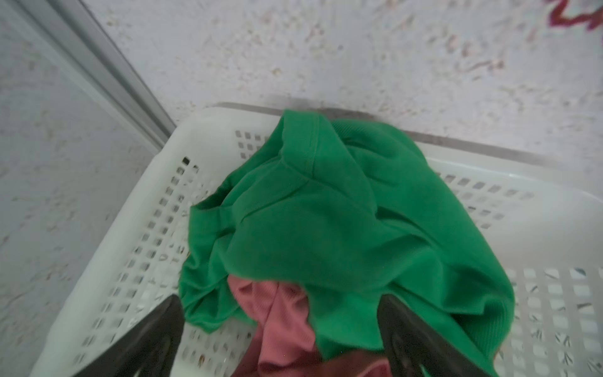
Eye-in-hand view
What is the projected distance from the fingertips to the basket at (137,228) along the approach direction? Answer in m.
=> Approx. 0.078 metres.
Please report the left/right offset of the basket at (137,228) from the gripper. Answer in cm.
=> 11.7 centimetres left.
